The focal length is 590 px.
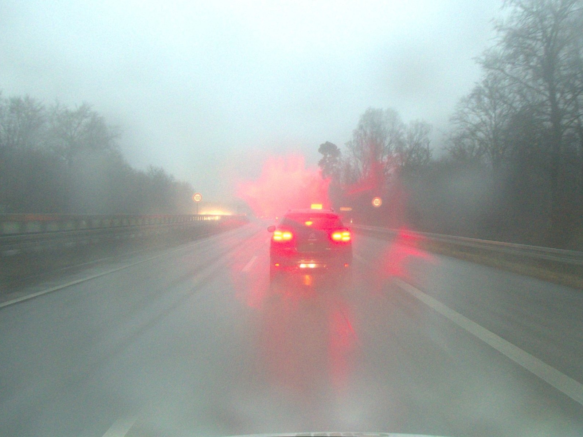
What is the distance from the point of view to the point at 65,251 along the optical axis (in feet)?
61.7

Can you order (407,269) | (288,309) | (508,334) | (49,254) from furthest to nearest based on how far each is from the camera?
(407,269), (49,254), (288,309), (508,334)

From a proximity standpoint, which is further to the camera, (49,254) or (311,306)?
(49,254)

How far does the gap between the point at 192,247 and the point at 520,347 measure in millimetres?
41918

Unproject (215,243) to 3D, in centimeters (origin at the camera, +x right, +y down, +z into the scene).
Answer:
(-610, 192, 4778)

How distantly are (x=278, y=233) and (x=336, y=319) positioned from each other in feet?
6.44

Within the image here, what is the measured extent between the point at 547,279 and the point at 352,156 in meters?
33.5

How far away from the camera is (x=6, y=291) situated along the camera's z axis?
1187 centimetres

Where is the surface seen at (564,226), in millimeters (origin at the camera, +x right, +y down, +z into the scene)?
(10703, 291, 22693)

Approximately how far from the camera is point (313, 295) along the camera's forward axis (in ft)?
37.3

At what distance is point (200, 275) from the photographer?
4758 centimetres

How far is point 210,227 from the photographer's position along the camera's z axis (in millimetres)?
47744

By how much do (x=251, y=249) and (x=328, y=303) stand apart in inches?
71.3

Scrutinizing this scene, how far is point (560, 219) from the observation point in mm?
22481

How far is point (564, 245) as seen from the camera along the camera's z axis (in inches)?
894

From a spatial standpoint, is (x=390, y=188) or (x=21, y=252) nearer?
(x=21, y=252)

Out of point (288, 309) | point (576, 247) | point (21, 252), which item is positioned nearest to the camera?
point (288, 309)

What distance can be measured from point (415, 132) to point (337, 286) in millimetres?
37405

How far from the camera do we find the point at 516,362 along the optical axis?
255 inches

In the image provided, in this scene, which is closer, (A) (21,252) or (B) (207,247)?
(A) (21,252)

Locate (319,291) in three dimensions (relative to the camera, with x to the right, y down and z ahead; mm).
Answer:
(528, 1344, 11346)

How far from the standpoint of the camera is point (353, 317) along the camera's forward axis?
37.4 feet

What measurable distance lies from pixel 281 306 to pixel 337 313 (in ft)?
3.62
